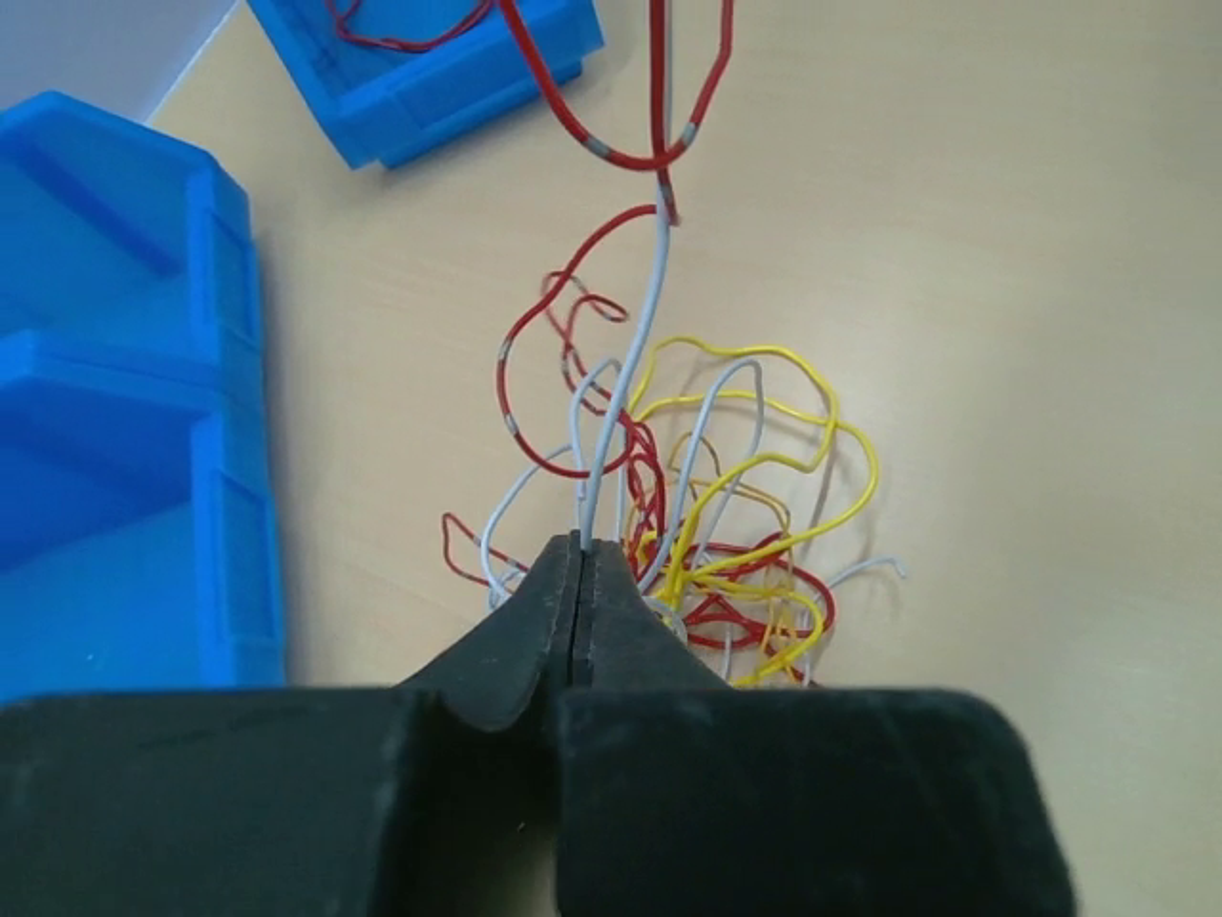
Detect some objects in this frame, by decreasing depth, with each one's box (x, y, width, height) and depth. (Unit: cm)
- blue plastic bin: [250, 0, 353, 168], 37.7 cm
- blue plastic bin: [0, 96, 284, 607], 36.4 cm
- red wire: [548, 294, 80, 122], 35.6 cm
- red wire: [685, 533, 151, 115], 28.6 cm

